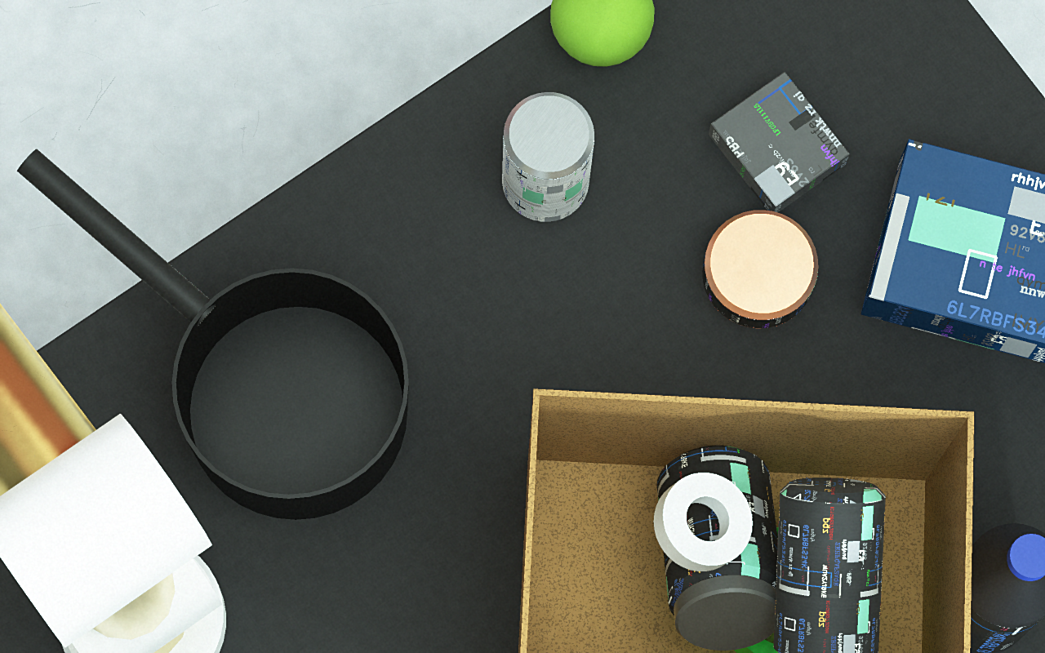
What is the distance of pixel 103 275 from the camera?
309.6 centimetres

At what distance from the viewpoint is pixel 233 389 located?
8.038ft

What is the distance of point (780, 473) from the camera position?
2442 millimetres

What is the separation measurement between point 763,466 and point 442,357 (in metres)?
0.27

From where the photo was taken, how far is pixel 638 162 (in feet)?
8.21

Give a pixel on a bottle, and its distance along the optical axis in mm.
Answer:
(1006, 586), 2236 mm

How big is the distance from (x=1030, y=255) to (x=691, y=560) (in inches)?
15.15

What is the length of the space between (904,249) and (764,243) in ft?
0.34

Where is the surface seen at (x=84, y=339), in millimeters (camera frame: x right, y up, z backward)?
(-328, -10, -2462)

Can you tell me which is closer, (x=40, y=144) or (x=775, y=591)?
(x=775, y=591)

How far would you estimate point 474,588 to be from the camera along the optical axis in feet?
7.94

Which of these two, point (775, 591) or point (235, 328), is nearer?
point (775, 591)

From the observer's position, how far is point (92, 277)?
10.153 feet

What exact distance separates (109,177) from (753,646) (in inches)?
39.82

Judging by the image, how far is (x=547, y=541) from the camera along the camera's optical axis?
95.55 inches

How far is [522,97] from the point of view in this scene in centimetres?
251.3

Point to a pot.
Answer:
(269, 372)

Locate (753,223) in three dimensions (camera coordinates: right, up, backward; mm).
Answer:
(173, 77, -2455)

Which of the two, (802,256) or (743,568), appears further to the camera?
(802,256)
